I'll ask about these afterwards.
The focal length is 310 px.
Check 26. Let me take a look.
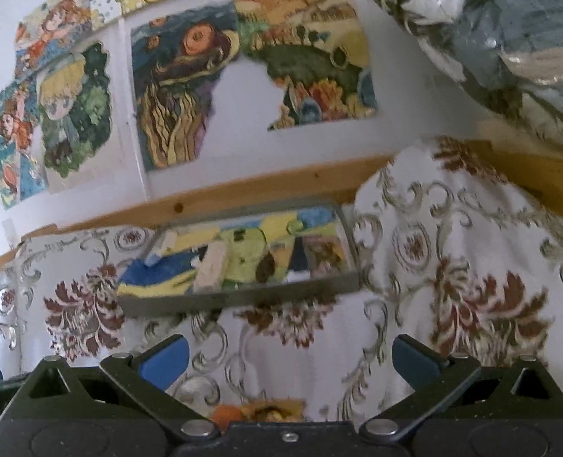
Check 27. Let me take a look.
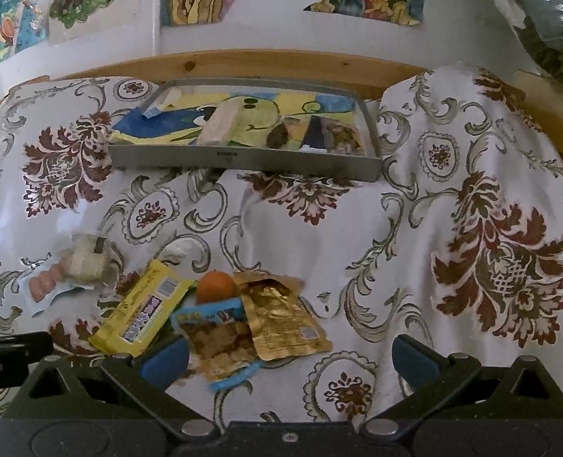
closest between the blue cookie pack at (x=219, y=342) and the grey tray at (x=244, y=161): the blue cookie pack
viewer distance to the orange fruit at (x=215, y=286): 10.9 inches
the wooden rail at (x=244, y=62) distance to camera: 20.4 inches
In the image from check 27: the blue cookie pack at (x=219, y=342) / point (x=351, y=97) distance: 19.0 inches
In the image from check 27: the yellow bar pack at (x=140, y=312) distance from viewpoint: 10.1 inches
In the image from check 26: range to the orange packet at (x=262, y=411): 11.0 inches
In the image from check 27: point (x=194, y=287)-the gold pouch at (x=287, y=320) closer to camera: the gold pouch at (x=287, y=320)
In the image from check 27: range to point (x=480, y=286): 8.6 inches
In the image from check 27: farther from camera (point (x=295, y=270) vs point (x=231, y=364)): point (x=295, y=270)
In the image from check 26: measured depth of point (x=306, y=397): 11.8 inches
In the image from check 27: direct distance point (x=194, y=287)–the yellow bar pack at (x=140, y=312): 2.3 inches
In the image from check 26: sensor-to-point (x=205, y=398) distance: 12.1 inches
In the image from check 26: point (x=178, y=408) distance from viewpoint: 2.3 inches
